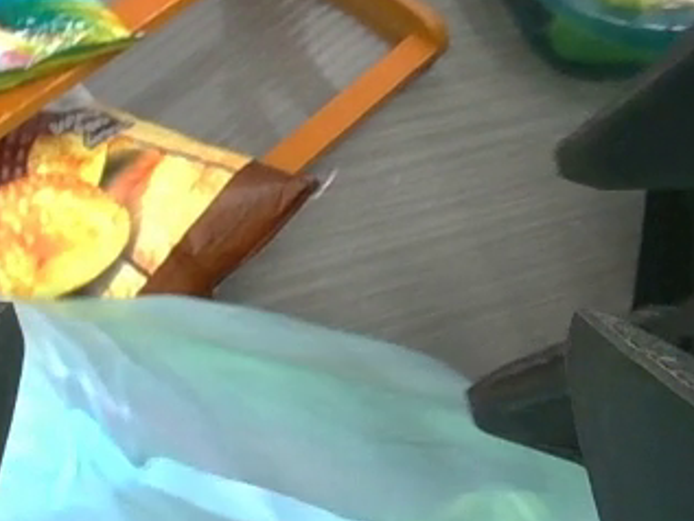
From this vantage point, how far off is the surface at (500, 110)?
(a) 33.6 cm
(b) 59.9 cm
(b)

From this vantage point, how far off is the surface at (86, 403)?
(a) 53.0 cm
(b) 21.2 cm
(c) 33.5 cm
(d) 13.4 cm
(c)

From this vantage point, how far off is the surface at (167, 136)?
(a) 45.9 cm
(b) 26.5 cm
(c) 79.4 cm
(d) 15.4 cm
(a)

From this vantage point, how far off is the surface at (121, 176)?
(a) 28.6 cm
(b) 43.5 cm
(b)

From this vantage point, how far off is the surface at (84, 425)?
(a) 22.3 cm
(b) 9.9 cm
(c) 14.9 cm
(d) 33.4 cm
(d)

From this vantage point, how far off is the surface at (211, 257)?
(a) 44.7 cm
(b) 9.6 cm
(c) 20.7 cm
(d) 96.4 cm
(a)

